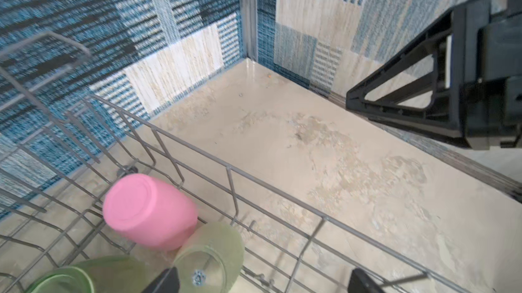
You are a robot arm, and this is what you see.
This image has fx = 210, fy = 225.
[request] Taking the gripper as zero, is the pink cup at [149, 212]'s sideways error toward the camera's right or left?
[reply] left
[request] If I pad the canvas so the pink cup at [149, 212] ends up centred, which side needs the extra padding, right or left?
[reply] left
